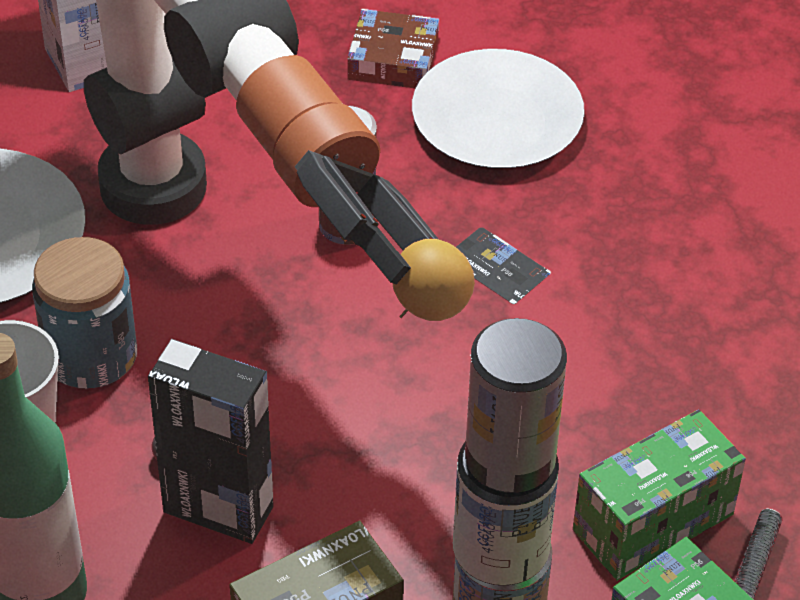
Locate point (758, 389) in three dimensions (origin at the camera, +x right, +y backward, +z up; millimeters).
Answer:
(315, -1910, -79)

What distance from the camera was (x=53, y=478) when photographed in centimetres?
161.4

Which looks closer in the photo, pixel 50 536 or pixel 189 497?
pixel 50 536

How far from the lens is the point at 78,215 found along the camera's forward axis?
2014mm

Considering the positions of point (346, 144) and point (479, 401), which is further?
point (346, 144)

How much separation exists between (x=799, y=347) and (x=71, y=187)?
0.687 metres

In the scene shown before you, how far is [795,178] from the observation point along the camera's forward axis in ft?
6.842

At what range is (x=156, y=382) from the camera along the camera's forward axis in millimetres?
1681

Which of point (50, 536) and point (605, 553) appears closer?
point (50, 536)

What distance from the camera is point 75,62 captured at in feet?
6.977

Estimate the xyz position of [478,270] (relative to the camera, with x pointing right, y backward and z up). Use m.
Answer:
(0.072, -1.999, 0.027)

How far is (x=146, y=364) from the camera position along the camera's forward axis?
1920mm

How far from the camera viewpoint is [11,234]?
2016 mm

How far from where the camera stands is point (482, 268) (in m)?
2.001

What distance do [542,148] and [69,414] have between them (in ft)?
1.745

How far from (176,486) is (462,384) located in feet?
0.931

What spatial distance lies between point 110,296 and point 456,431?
31.8 cm
